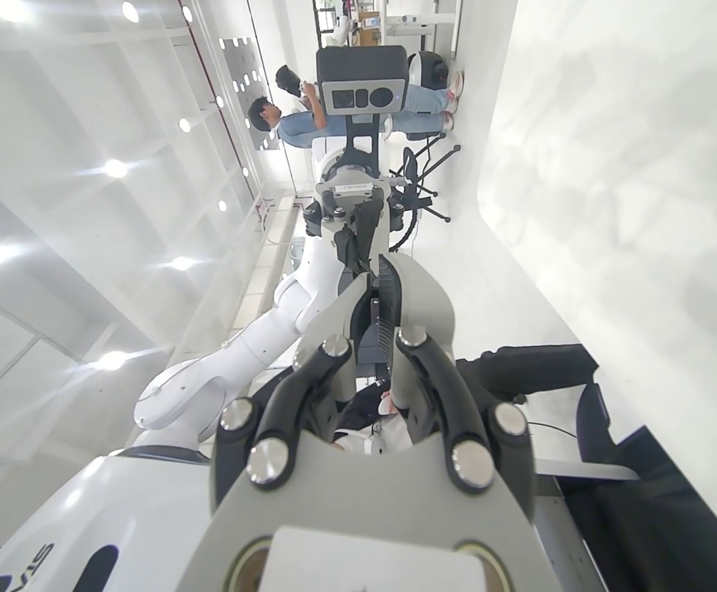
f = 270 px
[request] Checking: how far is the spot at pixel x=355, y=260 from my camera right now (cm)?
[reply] About 18.2 cm.
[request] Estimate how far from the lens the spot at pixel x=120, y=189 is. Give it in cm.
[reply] About 378.3 cm.
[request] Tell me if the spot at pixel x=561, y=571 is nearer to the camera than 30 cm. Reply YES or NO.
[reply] NO.
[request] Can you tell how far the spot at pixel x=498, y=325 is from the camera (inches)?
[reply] About 68.0 in.
